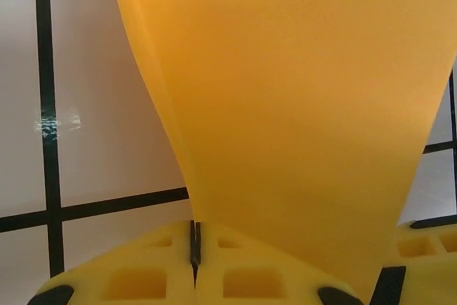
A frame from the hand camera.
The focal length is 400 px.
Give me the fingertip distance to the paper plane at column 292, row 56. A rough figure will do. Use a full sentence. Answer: Measured at the fingertips, my distance to the paper plane at column 292, row 56 is 7 centimeters.
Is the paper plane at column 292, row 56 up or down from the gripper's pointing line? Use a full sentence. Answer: To aim directly at the paper plane at column 292, row 56, the end effector must shift, in its own frame, up.
